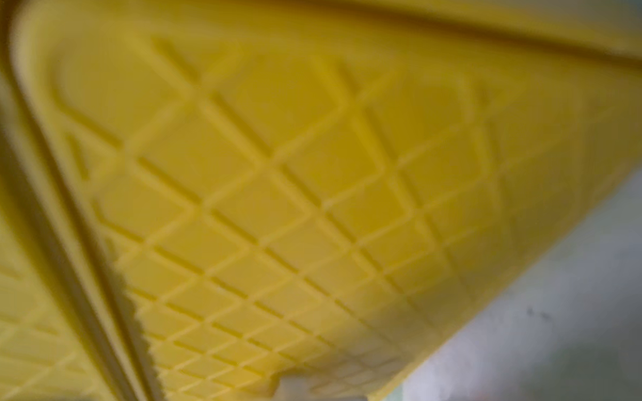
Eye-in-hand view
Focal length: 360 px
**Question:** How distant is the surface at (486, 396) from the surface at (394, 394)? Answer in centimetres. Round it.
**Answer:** Best guess: 4 cm.

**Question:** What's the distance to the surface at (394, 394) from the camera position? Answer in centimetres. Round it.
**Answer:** 11 cm.

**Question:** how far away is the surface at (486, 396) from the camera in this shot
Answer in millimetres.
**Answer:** 74 mm or so.

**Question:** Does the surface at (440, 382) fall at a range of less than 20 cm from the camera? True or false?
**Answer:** True.

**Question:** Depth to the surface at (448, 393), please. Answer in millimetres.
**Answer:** 85 mm from the camera.

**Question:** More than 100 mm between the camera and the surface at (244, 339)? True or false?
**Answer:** False.

